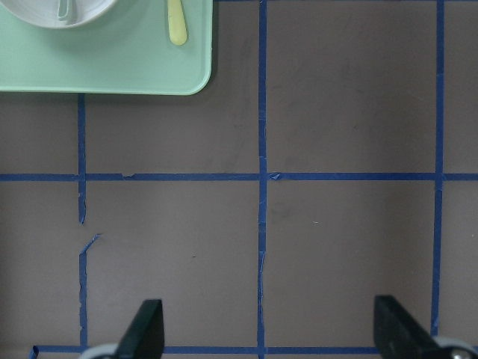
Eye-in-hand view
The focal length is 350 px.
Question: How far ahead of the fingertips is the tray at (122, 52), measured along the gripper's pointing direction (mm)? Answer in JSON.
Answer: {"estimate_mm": 320}

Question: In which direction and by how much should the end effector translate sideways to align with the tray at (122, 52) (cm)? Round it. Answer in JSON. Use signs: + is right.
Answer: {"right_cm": -17}

